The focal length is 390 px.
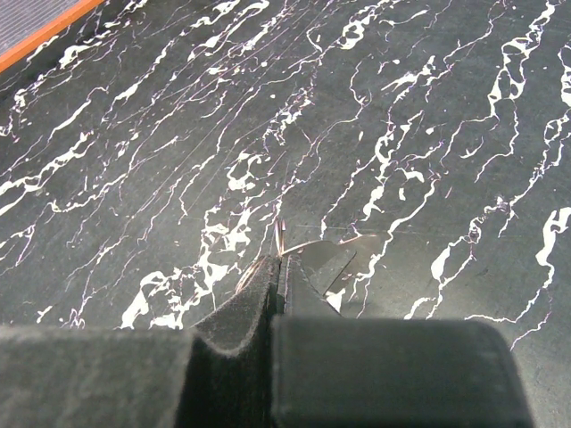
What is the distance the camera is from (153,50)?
1.510 feet

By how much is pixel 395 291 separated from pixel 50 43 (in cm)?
52.6

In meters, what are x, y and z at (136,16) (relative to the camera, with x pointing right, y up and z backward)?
(-0.188, 0.251, -0.498)

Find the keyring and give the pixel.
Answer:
[279,234]

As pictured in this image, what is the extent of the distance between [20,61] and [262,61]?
31.9 centimetres

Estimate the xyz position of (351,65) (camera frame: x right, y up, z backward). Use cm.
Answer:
(6.7, 14.8, -38.4)

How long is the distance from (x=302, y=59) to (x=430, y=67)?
0.424ft

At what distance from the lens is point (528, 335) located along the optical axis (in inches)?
9.61

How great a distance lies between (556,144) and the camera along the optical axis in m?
0.30

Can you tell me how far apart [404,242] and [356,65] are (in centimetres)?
19.4

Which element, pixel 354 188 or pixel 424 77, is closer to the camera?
pixel 354 188

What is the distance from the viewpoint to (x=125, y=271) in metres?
0.33

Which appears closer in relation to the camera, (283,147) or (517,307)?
(517,307)

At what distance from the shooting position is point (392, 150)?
330 millimetres

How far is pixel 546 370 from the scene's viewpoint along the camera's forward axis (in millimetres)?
233

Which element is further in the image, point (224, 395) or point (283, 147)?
point (283, 147)

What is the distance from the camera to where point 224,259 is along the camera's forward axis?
1.038ft

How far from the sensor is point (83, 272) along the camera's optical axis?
1.111ft
